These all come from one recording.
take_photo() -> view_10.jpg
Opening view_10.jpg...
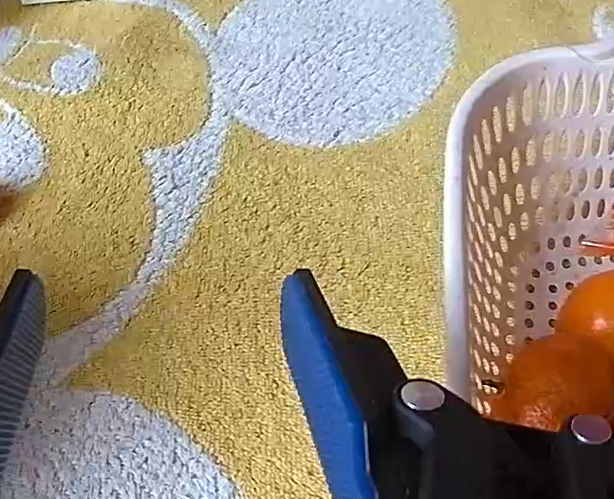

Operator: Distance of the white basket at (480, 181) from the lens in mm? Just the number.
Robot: 181
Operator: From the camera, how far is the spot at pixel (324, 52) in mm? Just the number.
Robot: 290
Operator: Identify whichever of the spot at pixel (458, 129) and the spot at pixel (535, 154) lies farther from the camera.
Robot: spot at pixel (535, 154)
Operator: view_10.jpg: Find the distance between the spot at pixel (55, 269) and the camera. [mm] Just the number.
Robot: 239
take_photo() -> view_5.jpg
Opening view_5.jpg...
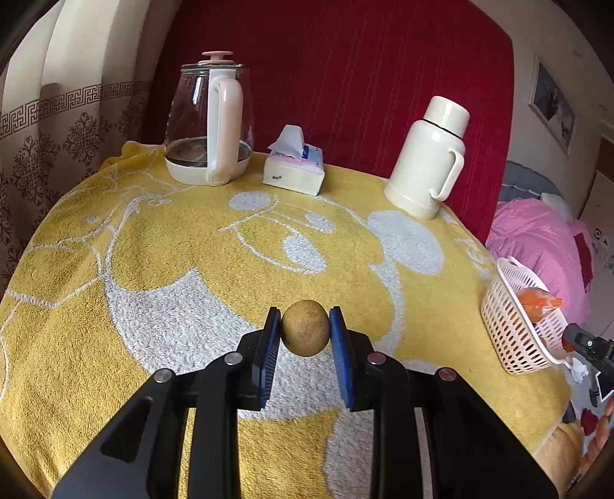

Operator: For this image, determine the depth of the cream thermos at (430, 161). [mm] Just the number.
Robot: 364
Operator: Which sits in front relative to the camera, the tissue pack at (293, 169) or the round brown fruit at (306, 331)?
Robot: round brown fruit
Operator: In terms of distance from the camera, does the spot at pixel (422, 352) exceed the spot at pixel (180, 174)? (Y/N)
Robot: N
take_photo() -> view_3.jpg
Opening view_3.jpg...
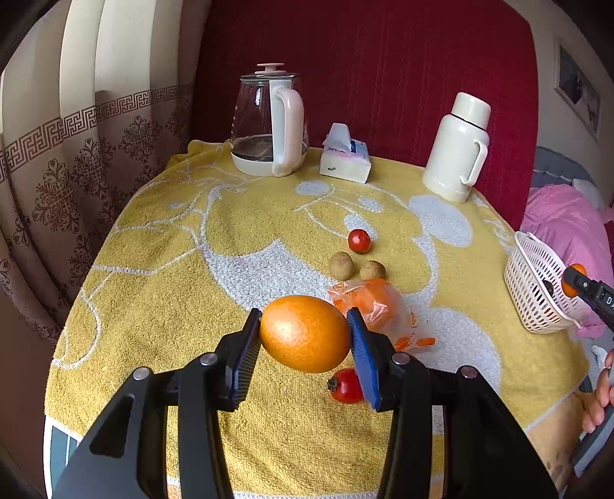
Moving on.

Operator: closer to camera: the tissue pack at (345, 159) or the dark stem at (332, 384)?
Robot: dark stem
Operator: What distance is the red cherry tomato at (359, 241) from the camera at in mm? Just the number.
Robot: 271
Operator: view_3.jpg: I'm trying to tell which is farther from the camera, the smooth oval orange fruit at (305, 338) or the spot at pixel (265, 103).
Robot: spot at pixel (265, 103)
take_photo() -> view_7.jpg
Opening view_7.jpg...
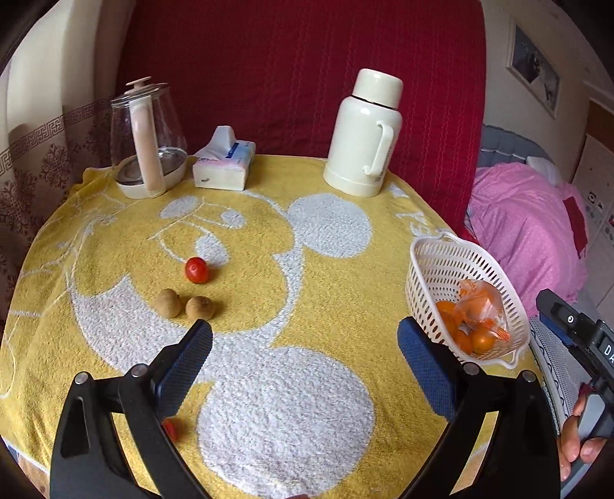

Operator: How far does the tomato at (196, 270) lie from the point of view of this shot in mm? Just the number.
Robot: 232
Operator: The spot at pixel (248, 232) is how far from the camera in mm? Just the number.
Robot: 307
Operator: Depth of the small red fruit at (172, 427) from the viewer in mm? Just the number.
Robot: 132
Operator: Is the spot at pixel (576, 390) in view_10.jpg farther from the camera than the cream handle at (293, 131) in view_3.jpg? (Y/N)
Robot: N
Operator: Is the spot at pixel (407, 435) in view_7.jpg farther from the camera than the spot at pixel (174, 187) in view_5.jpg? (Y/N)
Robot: N
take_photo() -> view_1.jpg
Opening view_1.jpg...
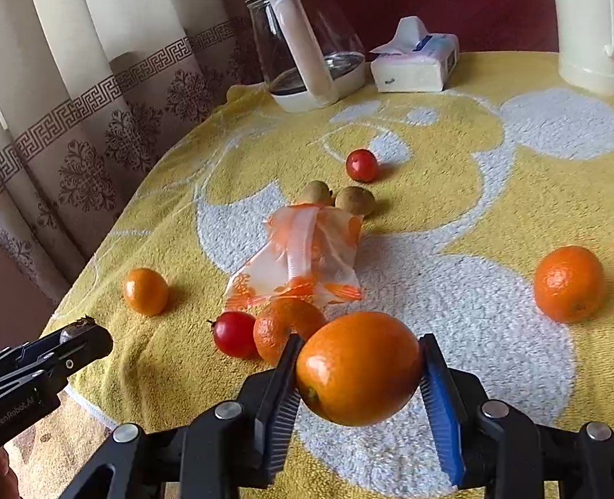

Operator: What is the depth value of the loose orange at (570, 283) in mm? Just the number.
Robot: 126
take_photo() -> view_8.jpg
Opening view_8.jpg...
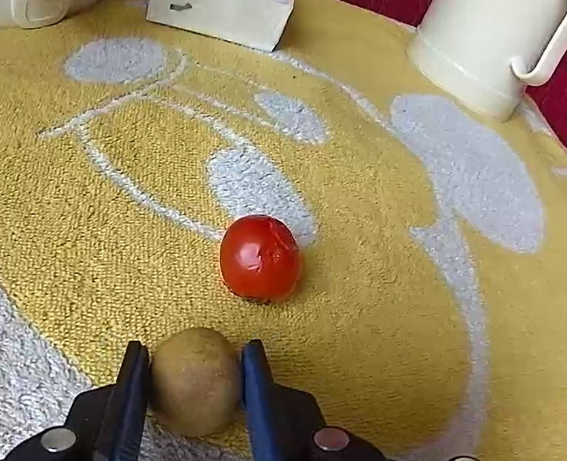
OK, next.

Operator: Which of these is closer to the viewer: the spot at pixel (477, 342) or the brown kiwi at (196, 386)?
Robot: brown kiwi at (196, 386)
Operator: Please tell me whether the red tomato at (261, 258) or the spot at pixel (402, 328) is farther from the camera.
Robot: spot at pixel (402, 328)
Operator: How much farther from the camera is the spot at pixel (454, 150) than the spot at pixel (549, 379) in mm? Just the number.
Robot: 103
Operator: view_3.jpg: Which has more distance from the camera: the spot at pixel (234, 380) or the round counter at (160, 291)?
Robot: round counter at (160, 291)
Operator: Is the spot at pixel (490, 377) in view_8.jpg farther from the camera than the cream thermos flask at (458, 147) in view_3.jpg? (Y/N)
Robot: N
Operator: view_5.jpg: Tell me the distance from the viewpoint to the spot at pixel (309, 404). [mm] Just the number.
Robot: 138
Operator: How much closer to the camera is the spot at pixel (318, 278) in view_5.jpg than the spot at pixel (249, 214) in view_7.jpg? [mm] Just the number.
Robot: 100
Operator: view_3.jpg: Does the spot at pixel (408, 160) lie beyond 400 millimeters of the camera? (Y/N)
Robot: Y
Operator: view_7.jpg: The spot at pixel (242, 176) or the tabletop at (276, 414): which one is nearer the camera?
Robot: tabletop at (276, 414)
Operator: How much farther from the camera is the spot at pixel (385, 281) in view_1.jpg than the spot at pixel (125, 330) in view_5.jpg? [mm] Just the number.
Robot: 75
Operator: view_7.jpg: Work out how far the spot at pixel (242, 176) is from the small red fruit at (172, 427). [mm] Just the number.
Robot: 361
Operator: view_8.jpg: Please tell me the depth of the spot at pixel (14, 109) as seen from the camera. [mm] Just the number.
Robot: 169
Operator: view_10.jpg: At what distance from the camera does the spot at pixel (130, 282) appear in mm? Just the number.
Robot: 232
